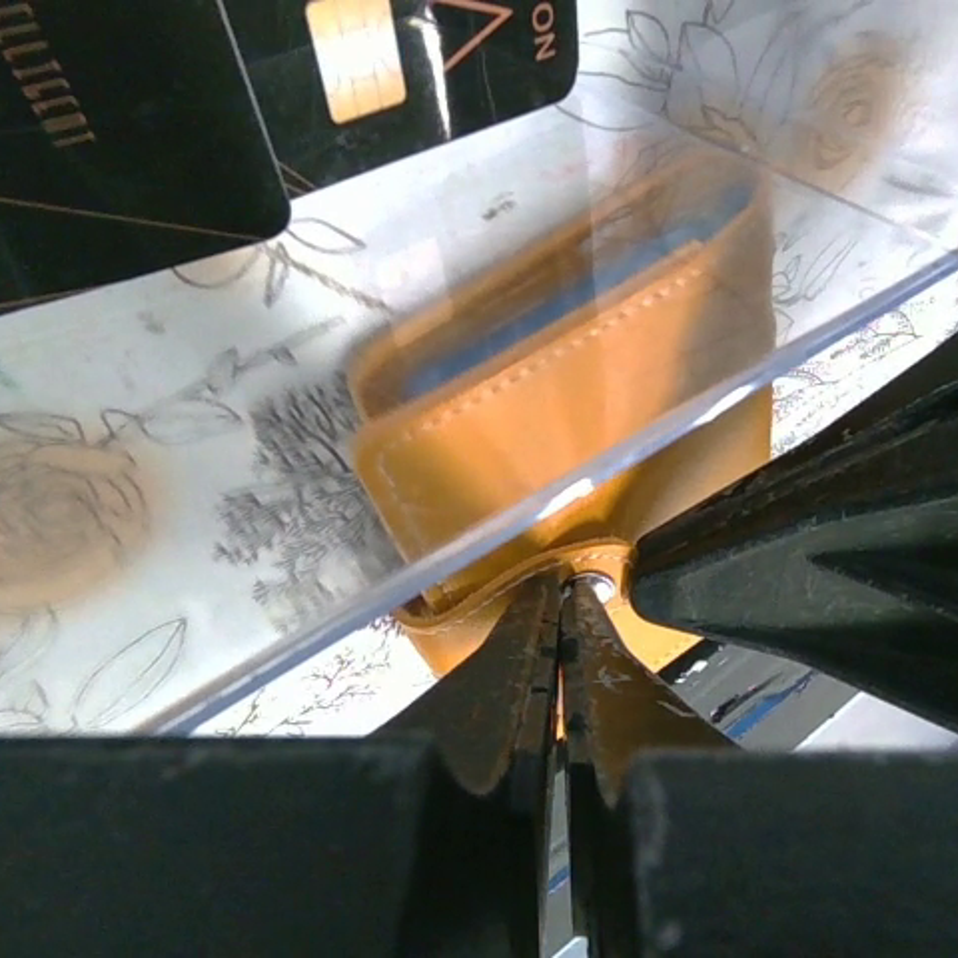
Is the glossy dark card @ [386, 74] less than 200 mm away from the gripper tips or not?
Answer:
Yep.
